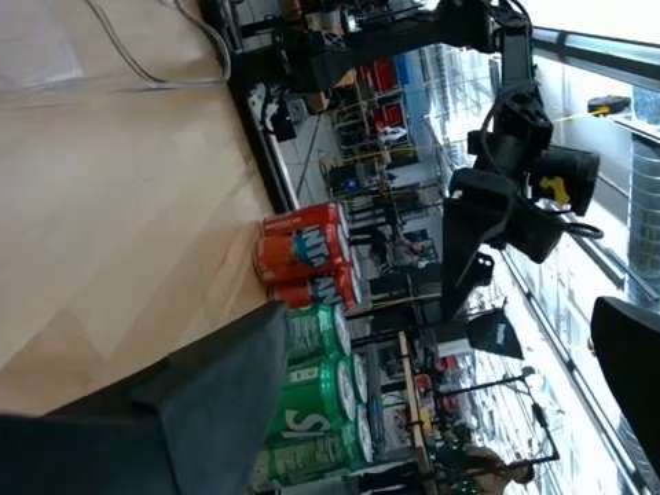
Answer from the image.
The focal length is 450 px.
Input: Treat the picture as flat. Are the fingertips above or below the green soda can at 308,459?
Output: above
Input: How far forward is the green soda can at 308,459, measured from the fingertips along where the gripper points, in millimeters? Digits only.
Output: 236
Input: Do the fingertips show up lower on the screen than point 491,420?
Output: no
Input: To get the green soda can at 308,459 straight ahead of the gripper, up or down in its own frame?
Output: down
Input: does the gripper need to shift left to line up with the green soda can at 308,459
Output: yes
